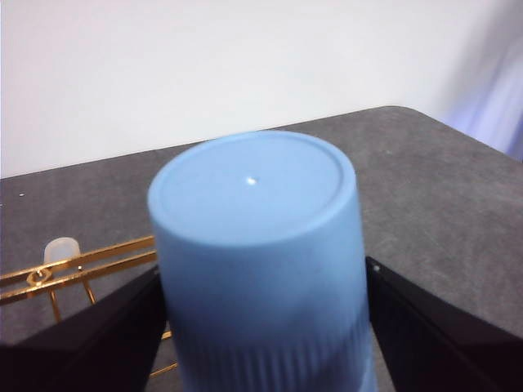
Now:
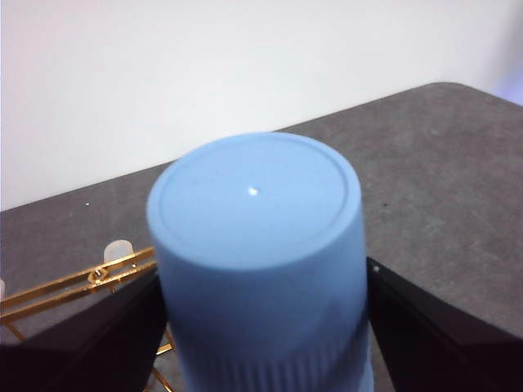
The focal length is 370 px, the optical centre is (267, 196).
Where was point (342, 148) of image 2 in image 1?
hidden
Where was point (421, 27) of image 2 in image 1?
[382, 51]
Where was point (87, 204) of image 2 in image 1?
[21, 195]
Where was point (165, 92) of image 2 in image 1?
[122, 82]
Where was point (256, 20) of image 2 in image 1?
[226, 20]
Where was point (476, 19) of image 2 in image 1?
[432, 50]
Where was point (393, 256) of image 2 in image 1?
hidden
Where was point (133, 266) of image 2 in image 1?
[80, 269]
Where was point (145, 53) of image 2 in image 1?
[104, 37]
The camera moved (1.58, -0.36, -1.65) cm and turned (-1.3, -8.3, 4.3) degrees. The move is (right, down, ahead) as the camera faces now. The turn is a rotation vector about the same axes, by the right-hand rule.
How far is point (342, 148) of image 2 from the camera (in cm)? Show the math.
Same point in image 1: hidden, so can't triangulate
Depth ≈ 62.9 cm
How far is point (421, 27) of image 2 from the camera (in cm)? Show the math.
Same point in image 1: (382, 51)
Lens distortion: small
With the camera's turn undone = (382, 51) rotated by (1.3, 8.3, -4.3) degrees = (433, 22)
Disparity in x = 433 - 421 = 12 px
Pixels from centre = 433 - 267 = 166 px
Depth = (focal length · move right - pixels from centre · move ahead) / disparity = (370 · 1.58 - 166 · (-1.65)) / 12 = (584.6 - (-273.9)) / 12 = 858.5 / 12 = 71.5 cm
